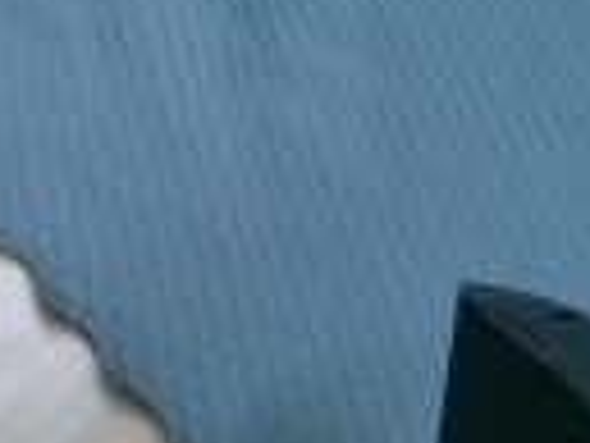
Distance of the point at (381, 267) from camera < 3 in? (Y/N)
N
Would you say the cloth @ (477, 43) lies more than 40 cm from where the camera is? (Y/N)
N
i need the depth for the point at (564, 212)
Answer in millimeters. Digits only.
151
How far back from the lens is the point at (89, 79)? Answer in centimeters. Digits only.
14.5
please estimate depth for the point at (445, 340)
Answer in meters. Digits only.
0.134
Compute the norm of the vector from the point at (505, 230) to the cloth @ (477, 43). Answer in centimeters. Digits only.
3.5
